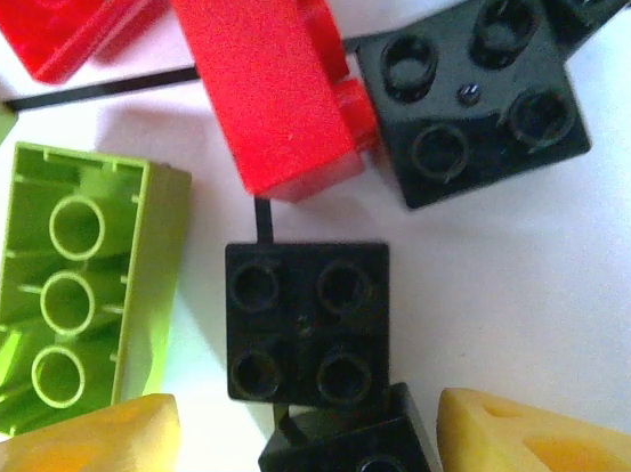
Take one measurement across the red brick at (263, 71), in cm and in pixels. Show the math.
True span ≈ 2.5 cm
Opposite edges: (208, 94), (341, 41)
Span in the image = sqrt((341 - 208)^2 + (94 - 41)^2) = 143 px
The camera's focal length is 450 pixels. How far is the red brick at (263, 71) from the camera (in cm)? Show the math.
Distance from the camera = focal length * true span / span in the image = 450 * 2.5 / 143 = 7.9 cm
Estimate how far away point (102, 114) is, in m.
0.113
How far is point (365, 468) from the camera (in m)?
0.082
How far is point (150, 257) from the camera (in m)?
0.093
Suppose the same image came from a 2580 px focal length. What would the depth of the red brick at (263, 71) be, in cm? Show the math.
Distance from the camera = focal length * true span / span in the image = 2580 * 2.5 / 143 = 45.1 cm
